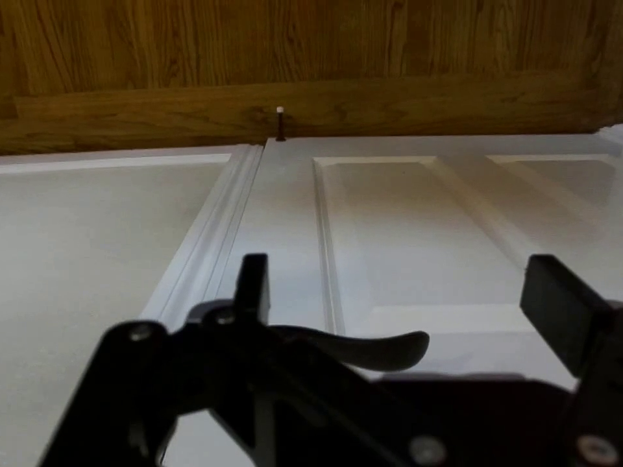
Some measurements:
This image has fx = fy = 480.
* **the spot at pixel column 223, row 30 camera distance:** 108.0 centimeters
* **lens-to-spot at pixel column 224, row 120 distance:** 115.9 centimeters
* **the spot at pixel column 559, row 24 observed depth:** 110.7 centimeters
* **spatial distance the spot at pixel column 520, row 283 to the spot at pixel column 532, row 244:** 11.0 centimeters
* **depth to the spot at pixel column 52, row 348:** 44.3 centimeters
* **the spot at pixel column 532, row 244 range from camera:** 59.3 centimeters
